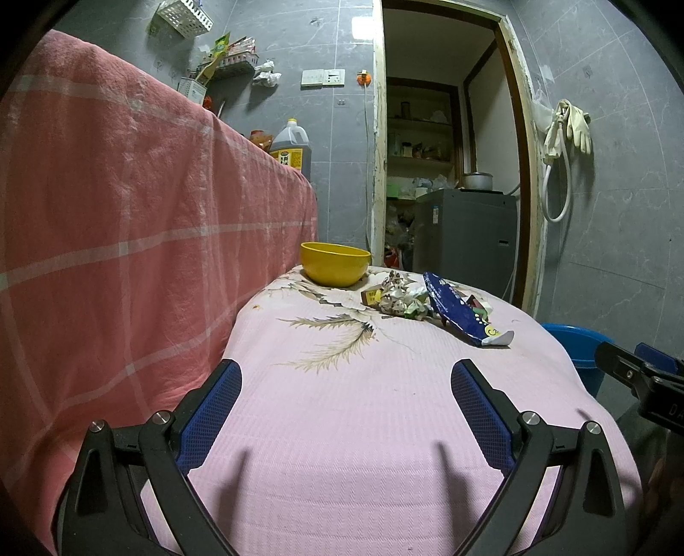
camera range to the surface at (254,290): 0.394 meters
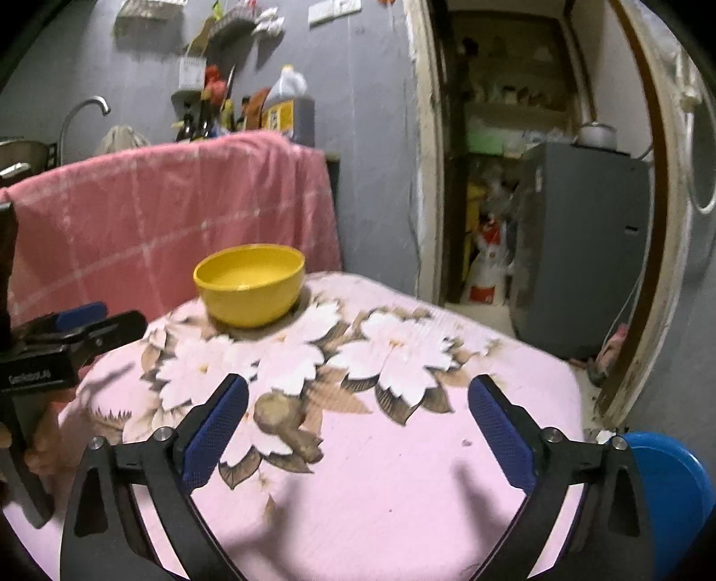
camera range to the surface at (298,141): 0.523 meters
